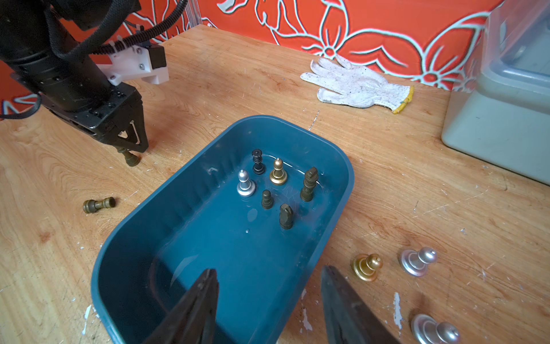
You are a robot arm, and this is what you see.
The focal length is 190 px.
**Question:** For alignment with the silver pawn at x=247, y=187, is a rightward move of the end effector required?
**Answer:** no

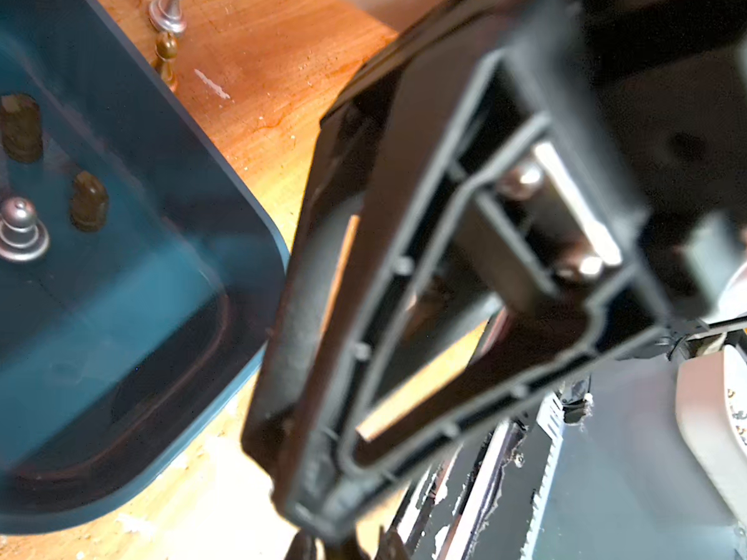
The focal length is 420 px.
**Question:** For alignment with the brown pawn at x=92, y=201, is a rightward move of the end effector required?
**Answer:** no

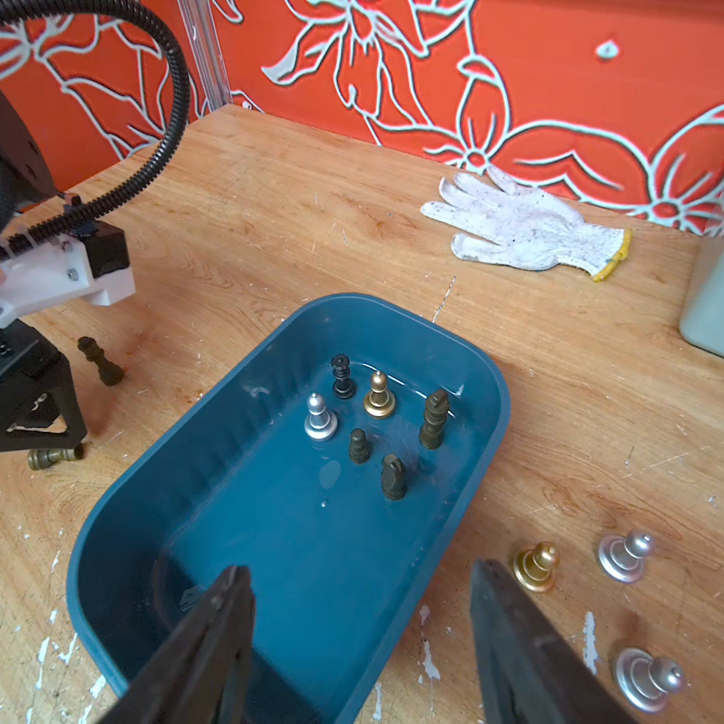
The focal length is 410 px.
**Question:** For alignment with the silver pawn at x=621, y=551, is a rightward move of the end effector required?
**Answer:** yes

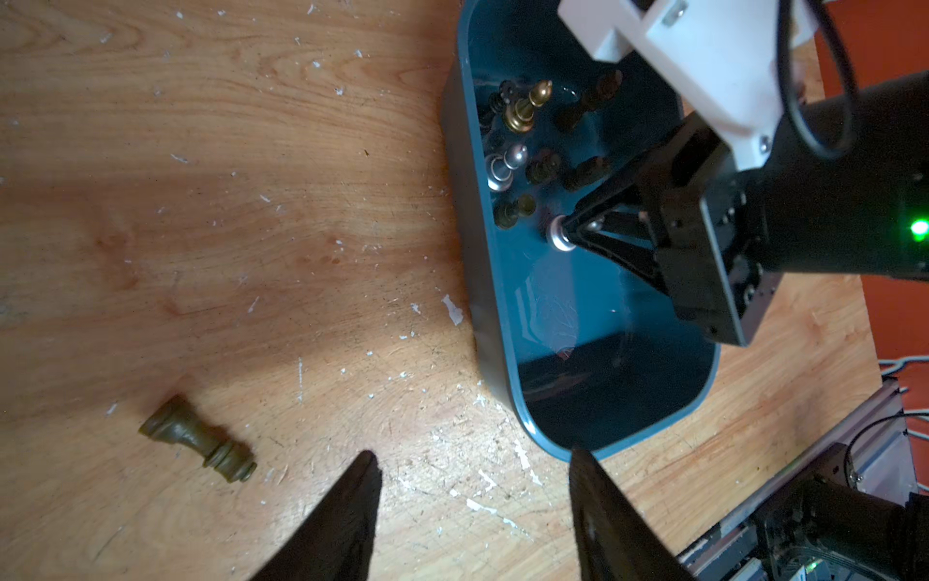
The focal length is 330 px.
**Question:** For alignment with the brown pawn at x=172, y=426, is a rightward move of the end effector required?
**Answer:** no

